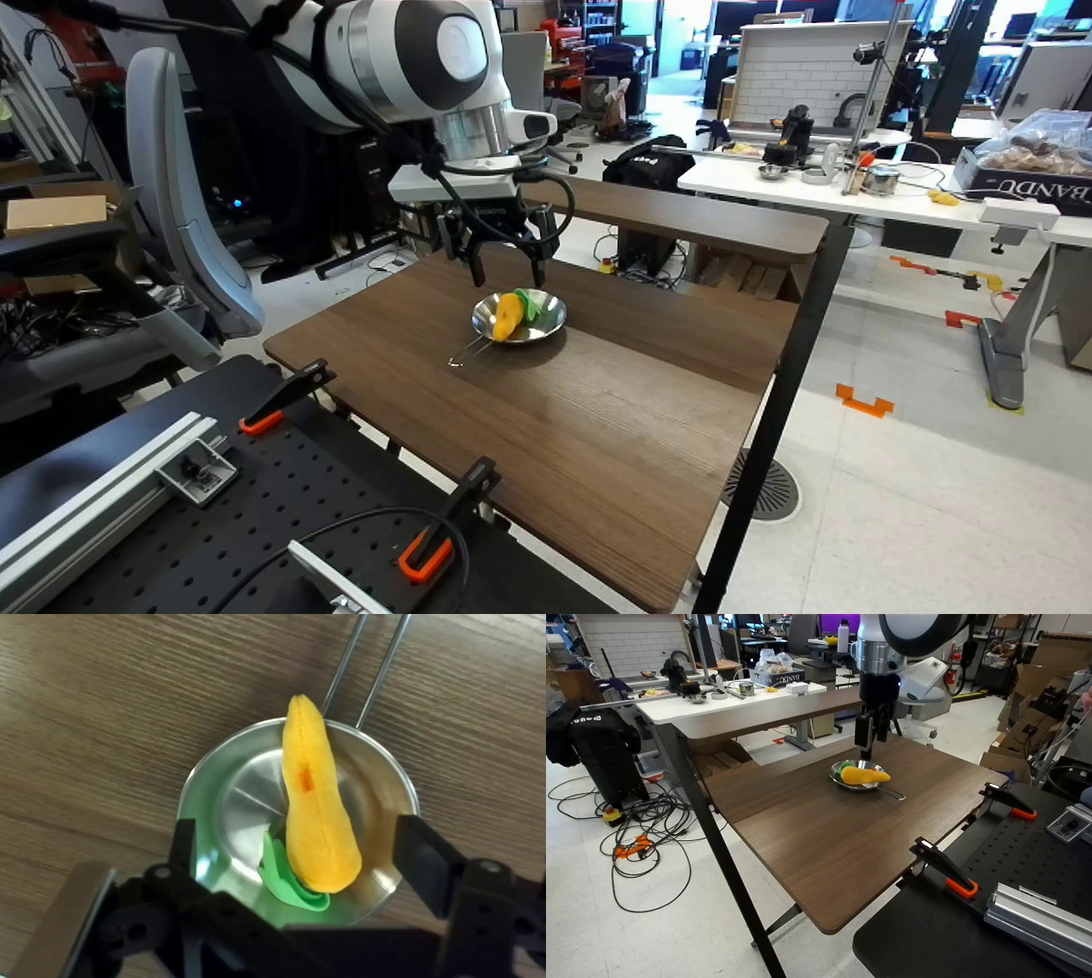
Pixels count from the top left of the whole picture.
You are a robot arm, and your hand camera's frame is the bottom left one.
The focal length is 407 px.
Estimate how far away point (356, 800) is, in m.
0.240
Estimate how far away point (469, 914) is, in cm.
8.7
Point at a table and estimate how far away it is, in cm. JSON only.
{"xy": [40, 726], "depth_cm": 25.8}
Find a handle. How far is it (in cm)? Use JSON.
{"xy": [346, 659], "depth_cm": 21.5}
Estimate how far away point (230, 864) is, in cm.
26.4
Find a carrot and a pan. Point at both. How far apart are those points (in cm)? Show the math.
Carrot: pixel (320, 831), depth ≈ 19.7 cm
Pan: pixel (253, 807), depth ≈ 25.1 cm
Offset across the image ≈ 3.0 cm
Depth offset = 25.1 − 19.7 = 5.4 cm
Total distance = √(offset across the image² + depth offset²) = √(3.0² + 5.4²) = 6.2 cm
